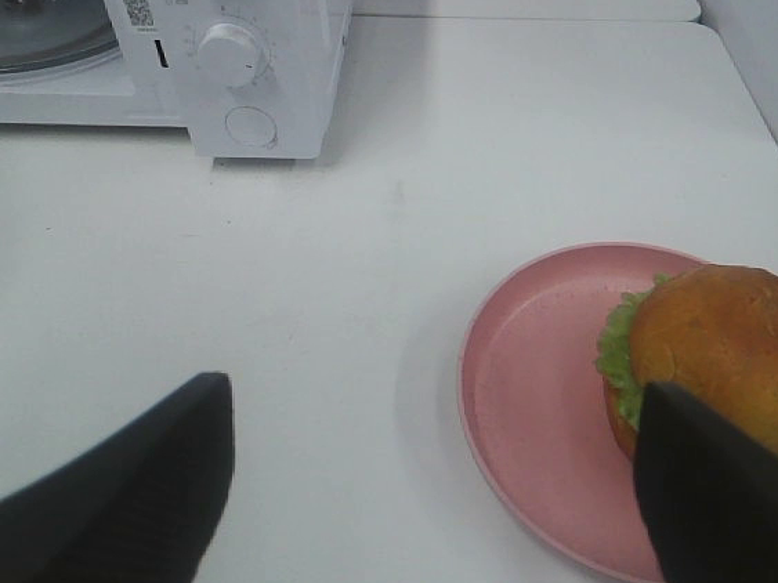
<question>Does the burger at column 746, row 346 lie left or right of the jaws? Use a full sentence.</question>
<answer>In the photo, the burger at column 746, row 346 is found to the right of the gripper.</answer>
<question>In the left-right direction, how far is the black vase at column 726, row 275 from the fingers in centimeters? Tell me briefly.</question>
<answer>There isn't a black vase in this view.</answer>
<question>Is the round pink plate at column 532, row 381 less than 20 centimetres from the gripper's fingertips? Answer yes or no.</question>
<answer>no</answer>
